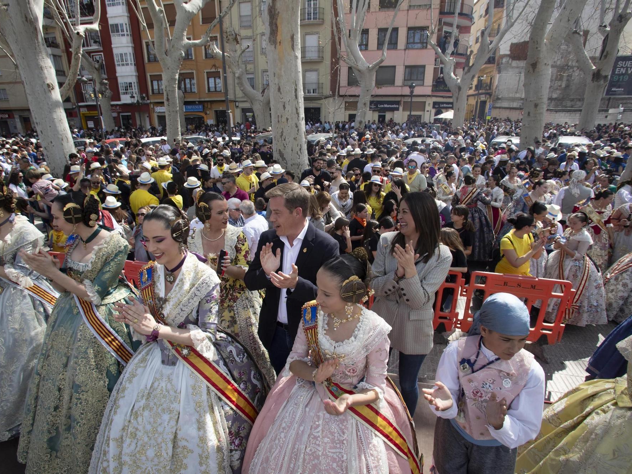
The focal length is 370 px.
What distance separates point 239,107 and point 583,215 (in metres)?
36.3

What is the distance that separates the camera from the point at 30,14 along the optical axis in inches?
338

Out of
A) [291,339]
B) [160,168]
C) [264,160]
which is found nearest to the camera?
[291,339]

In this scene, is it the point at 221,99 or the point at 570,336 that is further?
the point at 221,99

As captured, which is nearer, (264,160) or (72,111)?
(264,160)

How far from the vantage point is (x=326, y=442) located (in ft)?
6.61

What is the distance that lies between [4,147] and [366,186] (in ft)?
61.4

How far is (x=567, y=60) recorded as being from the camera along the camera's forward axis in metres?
32.5

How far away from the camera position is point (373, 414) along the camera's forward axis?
2.09m

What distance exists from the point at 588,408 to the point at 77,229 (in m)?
3.62

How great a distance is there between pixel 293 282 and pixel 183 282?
2.23 ft

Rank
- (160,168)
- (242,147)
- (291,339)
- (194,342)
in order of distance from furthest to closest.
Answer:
(242,147)
(160,168)
(291,339)
(194,342)

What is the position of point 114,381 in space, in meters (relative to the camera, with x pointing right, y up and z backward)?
(-1.42, -1.02, -2.58)

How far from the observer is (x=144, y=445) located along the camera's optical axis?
6.95 ft

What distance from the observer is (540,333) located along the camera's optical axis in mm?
4095

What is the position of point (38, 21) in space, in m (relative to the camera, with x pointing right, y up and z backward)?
(-6.79, 5.26, -8.88)

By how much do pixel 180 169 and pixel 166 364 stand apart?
9.15m

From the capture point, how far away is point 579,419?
2381mm

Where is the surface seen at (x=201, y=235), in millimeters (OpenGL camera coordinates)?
(-1079, 14, -3471)

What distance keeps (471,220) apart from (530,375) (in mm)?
4421

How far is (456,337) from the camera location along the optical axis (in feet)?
15.0

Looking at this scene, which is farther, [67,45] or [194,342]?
[67,45]

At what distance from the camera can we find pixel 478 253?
6.05 m
